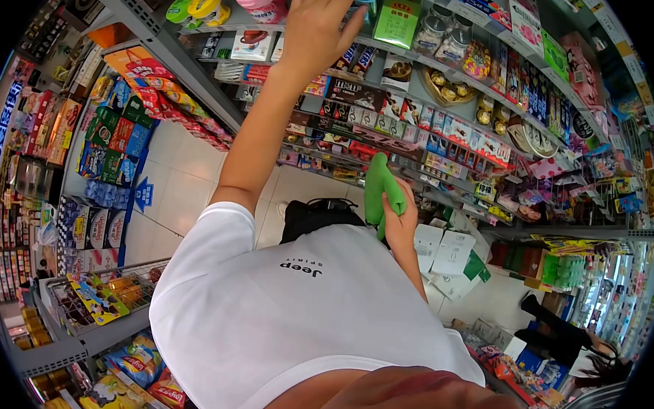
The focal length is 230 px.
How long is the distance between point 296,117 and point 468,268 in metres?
1.46

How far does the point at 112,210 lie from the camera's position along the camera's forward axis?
4.227 ft

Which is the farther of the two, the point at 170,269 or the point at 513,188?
the point at 513,188

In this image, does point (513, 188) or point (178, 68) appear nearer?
point (178, 68)

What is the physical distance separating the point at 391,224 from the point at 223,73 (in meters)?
0.61

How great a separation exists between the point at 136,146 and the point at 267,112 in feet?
6.43

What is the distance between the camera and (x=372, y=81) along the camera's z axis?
418mm

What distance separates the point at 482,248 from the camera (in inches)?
53.69

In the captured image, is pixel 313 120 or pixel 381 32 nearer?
pixel 381 32

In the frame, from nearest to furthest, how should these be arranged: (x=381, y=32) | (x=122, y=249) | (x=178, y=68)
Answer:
(x=381, y=32) < (x=178, y=68) < (x=122, y=249)

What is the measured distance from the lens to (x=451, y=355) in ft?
0.69

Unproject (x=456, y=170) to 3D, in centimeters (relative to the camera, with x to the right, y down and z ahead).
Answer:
(48.2, -13.0, 74.8)

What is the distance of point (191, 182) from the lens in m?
1.60

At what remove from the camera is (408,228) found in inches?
15.55

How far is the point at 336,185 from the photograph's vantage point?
1.53m

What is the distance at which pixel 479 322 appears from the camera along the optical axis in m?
1.39

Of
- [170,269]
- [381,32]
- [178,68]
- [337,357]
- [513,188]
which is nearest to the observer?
[337,357]

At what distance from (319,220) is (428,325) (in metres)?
0.34

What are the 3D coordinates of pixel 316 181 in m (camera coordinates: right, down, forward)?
(-0.073, -0.159, 1.560)

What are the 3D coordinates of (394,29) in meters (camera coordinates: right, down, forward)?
(0.105, -0.271, 0.267)

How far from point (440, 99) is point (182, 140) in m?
1.93

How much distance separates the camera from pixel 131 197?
1509mm

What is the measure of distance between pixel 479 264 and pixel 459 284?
20.6 centimetres
